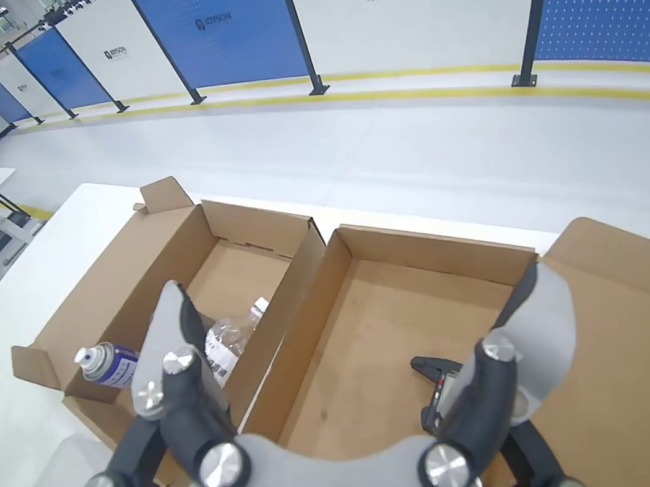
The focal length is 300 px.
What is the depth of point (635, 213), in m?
1.192
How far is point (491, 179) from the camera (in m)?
1.490
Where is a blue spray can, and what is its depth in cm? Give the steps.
Pixel: (102, 362)
Edge pixels: (99, 384), (111, 342)
Size in pixels = √((111 - 99)² + (384 - 342)²) = 44 px
Physical size ≈ 4.6 cm
Depth = focal length × physical size / size in pixels = 300 × 4.6 / 44 = 31.4 cm
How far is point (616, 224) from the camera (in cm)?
119.3
